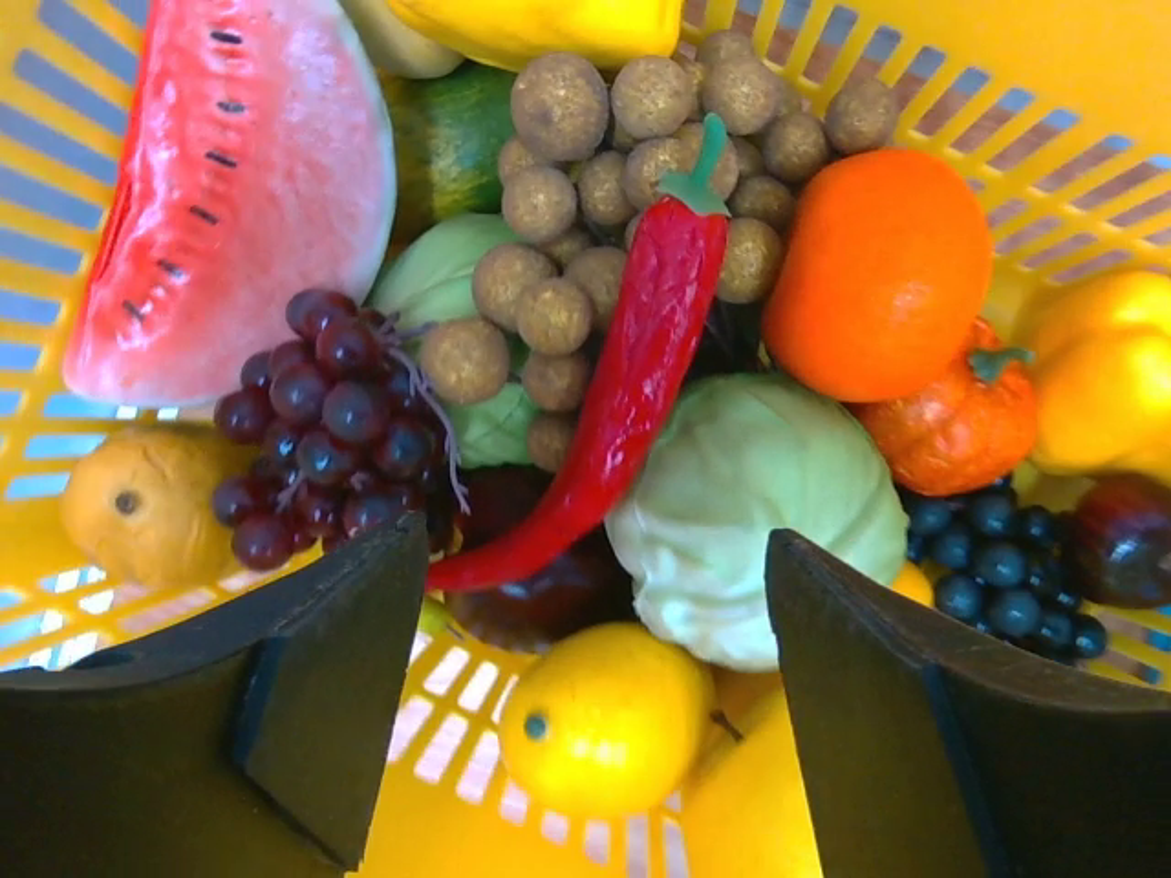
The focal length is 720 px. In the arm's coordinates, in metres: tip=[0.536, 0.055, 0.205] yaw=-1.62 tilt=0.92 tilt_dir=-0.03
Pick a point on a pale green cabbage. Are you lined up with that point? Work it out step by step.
Pale green cabbage: at (758, 456)
Going straight down, the gripper lands at: (602, 518)
Gap right in the image ≈ 0.045 m
Gap up in the image ≈ 0.019 m
Image right, in the arm's axes = (cos(yaw), sin(yaw)) = (cos(-1.62), sin(-1.62)) = (-0.049, -0.999)
Image up, in the arm's axes = (-sin(yaw), cos(yaw)) = (0.999, -0.049)
Move = gap right · image right + gap up · image up = 0.045 · (-0.049, -0.999) + 0.019 · (0.999, -0.049) = (0.017, -0.046) m
Target = tip + move = (0.536, 0.055) + (0.017, -0.046) = (0.553, 0.009) m
Length of the move = √(0.017² + (-0.046)²) = 0.049 m
Lined up (within 0.02 m)? 0.049 ≥ 0.02, so no
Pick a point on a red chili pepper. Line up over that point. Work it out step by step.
Red chili pepper: at (681, 238)
Going straight down, the gripper lands at: (602, 518)
Gap right in the image ≈ 0.019 m
Gap up in the image ≈ 0.073 m
Image right, in the arm's axes = (cos(yaw), sin(yaw)) = (cos(-1.62), sin(-1.62)) = (-0.049, -0.999)
Image up, in the arm's axes = (-sin(yaw), cos(yaw)) = (0.999, -0.049)
Move = gap right · image right + gap up · image up = 0.019 · (-0.049, -0.999) + 0.073 · (0.999, -0.049) = (0.072, -0.023) m
Target = tip + move = (0.536, 0.055) + (0.072, -0.023) = (0.608, 0.032) m
Length of the move = √(0.072² + (-0.023)²) = 0.076 m
Lined up already (within 0.02 m)? 0.076 ≥ 0.02, so no
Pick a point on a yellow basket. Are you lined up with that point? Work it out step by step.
Yellow basket: at (1043, 96)
Going straight down, the gripper lands at: (602, 518)
Gap right in the image ≈ 0.130 m
Gap up in the image ≈ 0.130 m
Image right, in the arm's axes = (cos(yaw), sin(yaw)) = (cos(-1.62), sin(-1.62)) = (-0.049, -0.999)
Image up, in the arm's axes = (-sin(yaw), cos(yaw)) = (0.999, -0.049)
Move = gap right · image right + gap up · image up = 0.130 · (-0.049, -0.999) + 0.130 · (0.999, -0.049) = (0.124, -0.136) m
Target = tip + move = (0.536, 0.055) + (0.124, -0.136) = (0.660, -0.081) m
Length of the move = √(0.124² + (-0.136)²) = 0.184 m
Lined up (within 0.02 m)? 0.184 ≥ 0.02, so no
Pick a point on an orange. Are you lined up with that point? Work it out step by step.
Orange: at (871, 310)
Going straight down, the gripper lands at: (602, 518)
Gap right in the image ≈ 0.074 m
Gap up in the image ≈ 0.060 m
Image right, in the arm's axes = (cos(yaw), sin(yaw)) = (cos(-1.62), sin(-1.62)) = (-0.049, -0.999)
Image up, in the arm's axes = (-sin(yaw), cos(yaw)) = (0.999, -0.049)
Move = gap right · image right + gap up · image up = 0.074 · (-0.049, -0.999) + 0.060 · (0.999, -0.049) = (0.056, -0.077) m
Target = tip + move = (0.536, 0.055) + (0.056, -0.077) = (0.592, -0.022) m
Length of the move = √(0.056² + (-0.077)²) = 0.095 m
Lined up (within 0.02 m)? 0.095 ≥ 0.02, so no
